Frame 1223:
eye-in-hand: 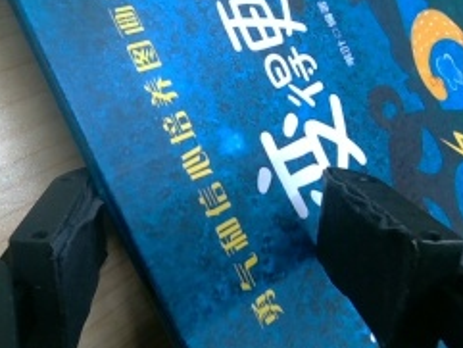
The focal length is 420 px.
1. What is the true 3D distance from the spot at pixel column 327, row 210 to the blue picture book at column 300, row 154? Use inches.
Around 0.8 inches.
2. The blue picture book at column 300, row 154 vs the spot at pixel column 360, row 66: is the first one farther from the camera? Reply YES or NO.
NO
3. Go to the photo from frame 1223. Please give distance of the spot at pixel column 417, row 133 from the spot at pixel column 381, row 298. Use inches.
The distance is about 3.5 inches.
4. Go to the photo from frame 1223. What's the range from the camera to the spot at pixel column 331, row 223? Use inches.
Roughly 3.8 inches from the viewpoint.
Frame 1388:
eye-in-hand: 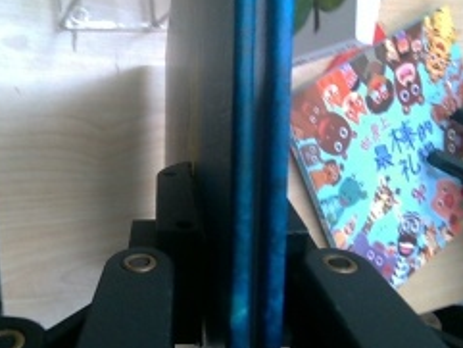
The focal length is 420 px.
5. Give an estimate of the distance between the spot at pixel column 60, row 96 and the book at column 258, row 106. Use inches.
Best guess: 11.5 inches.
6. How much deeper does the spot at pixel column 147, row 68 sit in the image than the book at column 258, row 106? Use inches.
Around 11.3 inches deeper.
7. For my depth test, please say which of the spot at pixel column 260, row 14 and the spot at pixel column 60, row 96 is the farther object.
The farther one is the spot at pixel column 60, row 96.
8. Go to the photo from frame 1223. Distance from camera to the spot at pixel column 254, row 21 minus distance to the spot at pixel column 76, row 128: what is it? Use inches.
That's about 1.5 inches.
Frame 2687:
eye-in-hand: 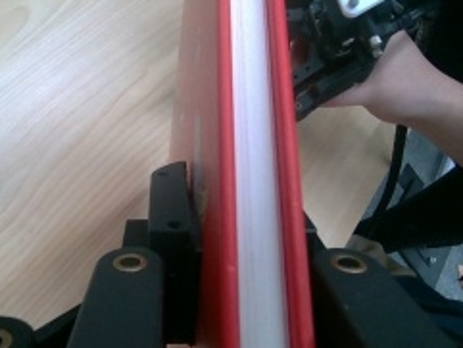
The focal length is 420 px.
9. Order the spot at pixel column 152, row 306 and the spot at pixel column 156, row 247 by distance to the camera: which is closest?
the spot at pixel column 152, row 306
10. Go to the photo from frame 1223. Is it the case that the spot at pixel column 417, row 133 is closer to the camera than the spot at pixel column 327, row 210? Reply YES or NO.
NO
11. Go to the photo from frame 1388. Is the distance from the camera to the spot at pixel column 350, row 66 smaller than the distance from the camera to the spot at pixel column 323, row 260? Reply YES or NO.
NO
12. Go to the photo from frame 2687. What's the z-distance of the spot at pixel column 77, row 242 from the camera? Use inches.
It's 11.2 inches away.
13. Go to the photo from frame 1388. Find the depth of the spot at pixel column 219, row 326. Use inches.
Approximately 2.9 inches.
